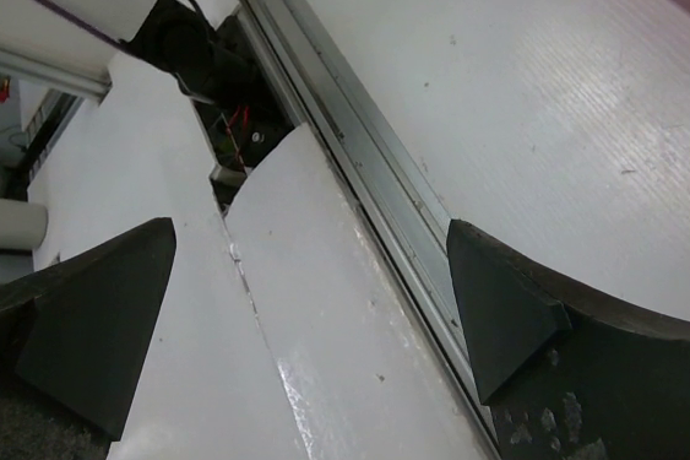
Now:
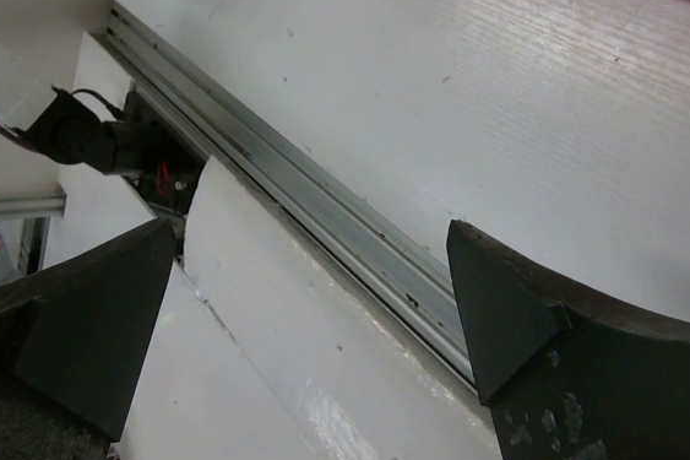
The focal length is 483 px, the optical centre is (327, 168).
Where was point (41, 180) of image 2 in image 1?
[86, 58]
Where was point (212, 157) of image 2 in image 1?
[305, 125]
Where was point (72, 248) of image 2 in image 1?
[96, 144]
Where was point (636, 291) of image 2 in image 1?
out of view
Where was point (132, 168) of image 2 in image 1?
[207, 96]
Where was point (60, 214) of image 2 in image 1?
[97, 100]
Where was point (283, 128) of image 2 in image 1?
[401, 131]
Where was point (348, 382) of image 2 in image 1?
[376, 412]
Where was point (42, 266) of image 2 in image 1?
[54, 141]
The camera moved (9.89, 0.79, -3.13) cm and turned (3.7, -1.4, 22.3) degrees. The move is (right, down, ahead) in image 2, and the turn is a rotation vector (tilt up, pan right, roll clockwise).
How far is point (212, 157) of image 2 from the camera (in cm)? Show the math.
In image 1: (305, 125)
Lens distortion: small
Corrected for the turn = (305, 125) rotated by (-3.7, 1.4, -22.3) degrees = (308, 165)
Parallax in x = 308 - 212 = 96 px
Pixels from centre = 308 - 327 = -19 px
Depth = (focal length · move right - pixels from centre · move ahead) / parallax = (483 · 9.89 - (-19) · (-3.13)) / 96 = (4776.87 - 59.47) / 96 = 4717.4 / 96 = 49.1 cm
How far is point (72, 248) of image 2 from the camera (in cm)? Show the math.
In image 1: (96, 144)
Lens distortion: small
Corrected for the turn = (96, 144) rotated by (-3.7, 1.4, -22.3) degrees = (123, 261)
Parallax in x = 123 - 72 = 51 px
Pixels from centre = 123 - 327 = -204 px
Depth = (focal length · move right - pixels from centre · move ahead) / parallax = (483 · 9.89 - (-204) · (-3.13)) / 51 = (4776.87 - 638.52) / 51 = 4138.35 / 51 = 81.1 cm
